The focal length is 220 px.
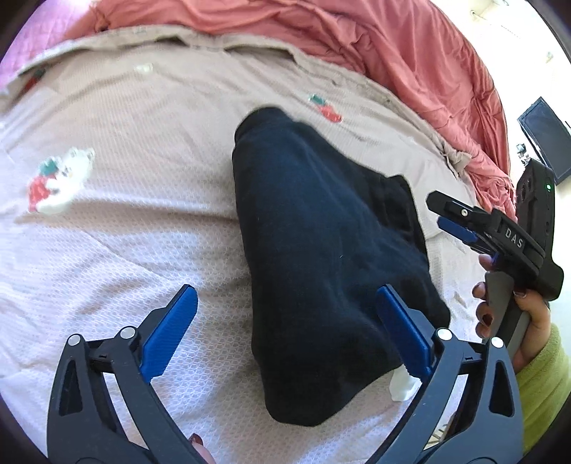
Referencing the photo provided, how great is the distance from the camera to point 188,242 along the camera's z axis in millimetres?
159

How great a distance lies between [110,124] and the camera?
0.170 meters

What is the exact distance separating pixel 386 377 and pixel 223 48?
0.562 meters

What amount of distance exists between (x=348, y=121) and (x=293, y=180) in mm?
267

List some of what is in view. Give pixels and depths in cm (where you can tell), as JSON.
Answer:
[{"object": "yellow-green sleeve", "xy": [546, 386]}, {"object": "beige waffle-textured blanket", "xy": [143, 221], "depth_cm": 15.1}]

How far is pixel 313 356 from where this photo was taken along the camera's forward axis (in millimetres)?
102

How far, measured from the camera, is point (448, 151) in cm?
50.9

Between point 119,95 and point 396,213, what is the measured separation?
14.51 inches

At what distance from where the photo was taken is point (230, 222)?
182 mm

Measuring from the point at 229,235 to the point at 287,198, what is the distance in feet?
0.210

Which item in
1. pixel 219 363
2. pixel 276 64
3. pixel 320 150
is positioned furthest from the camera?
pixel 276 64

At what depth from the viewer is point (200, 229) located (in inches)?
6.65

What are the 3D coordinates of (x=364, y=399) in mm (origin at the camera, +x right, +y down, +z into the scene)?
(75, 163, 149)

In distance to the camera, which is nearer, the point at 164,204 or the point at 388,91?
the point at 164,204

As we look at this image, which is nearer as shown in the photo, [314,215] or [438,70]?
[314,215]

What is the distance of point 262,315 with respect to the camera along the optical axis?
11.4 cm

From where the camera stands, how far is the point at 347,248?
147 millimetres

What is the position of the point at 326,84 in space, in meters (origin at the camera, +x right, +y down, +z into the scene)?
(0.086, -0.295, 0.378)
